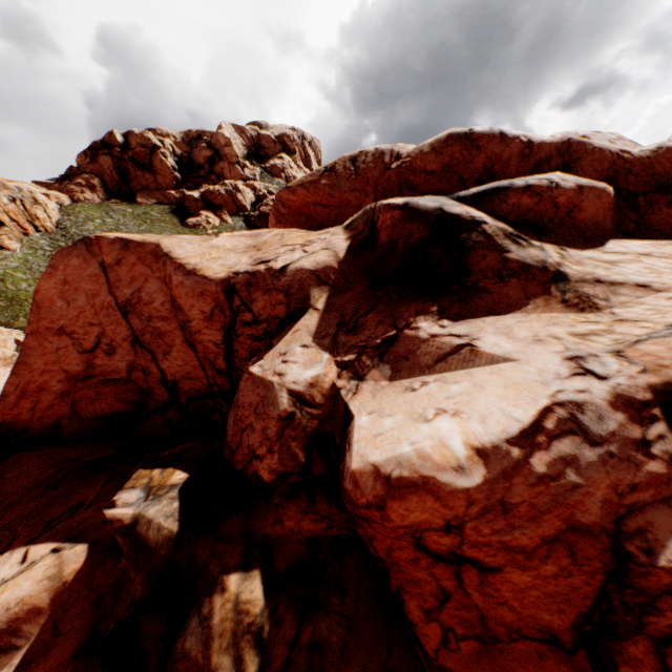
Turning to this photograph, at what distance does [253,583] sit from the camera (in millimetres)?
9180

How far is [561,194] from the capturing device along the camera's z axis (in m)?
15.1

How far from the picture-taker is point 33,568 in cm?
1128

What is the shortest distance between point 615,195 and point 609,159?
220cm

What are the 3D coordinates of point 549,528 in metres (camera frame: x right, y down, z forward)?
(4.24, 3.82, 6.67)

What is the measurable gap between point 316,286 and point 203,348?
269 inches

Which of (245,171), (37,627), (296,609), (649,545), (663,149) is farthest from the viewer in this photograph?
(245,171)

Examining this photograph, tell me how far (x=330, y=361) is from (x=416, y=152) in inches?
628

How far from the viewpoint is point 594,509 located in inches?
258

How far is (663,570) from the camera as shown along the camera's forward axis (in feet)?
19.3

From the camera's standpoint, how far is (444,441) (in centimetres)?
744

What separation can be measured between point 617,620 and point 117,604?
1325cm

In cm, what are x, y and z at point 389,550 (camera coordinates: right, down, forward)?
(125, 505, 791)

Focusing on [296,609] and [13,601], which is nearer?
[296,609]

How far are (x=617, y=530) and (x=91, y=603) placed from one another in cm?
1501

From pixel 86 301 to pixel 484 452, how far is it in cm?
2085

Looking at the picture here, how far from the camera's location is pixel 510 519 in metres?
6.64

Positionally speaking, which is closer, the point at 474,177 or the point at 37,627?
the point at 37,627

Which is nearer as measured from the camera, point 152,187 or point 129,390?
point 129,390

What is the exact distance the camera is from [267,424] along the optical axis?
10.9 metres

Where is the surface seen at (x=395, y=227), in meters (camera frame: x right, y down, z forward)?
(2.74, -5.02, 15.52)

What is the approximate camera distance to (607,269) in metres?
12.1

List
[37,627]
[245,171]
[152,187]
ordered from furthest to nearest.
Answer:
[245,171], [152,187], [37,627]
